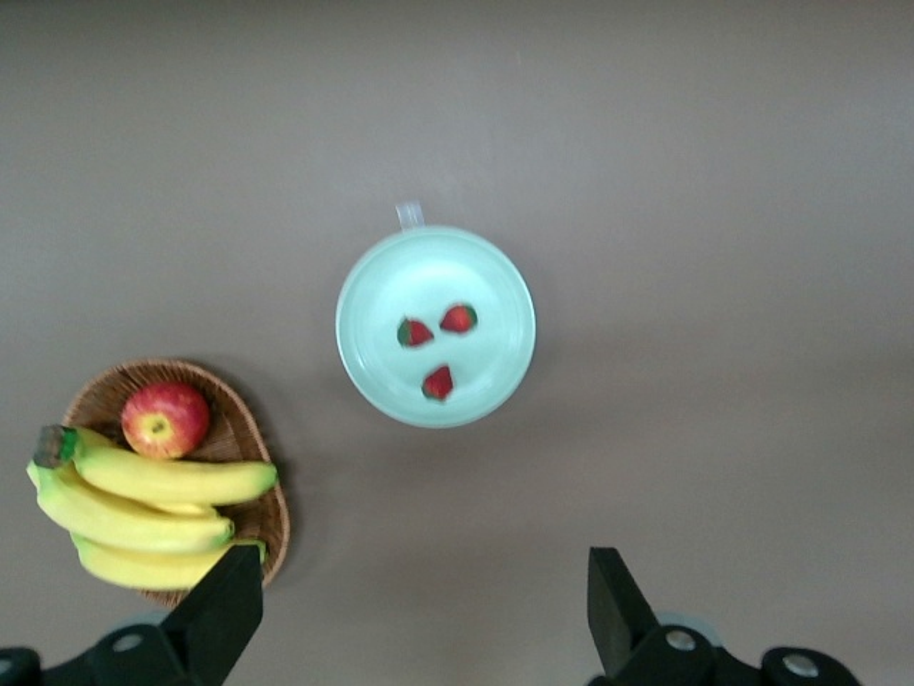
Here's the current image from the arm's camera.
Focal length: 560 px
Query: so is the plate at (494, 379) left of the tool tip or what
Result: no
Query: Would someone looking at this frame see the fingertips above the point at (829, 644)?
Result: yes
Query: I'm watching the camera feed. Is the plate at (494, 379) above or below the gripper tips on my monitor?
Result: above
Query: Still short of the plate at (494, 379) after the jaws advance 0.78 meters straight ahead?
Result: no
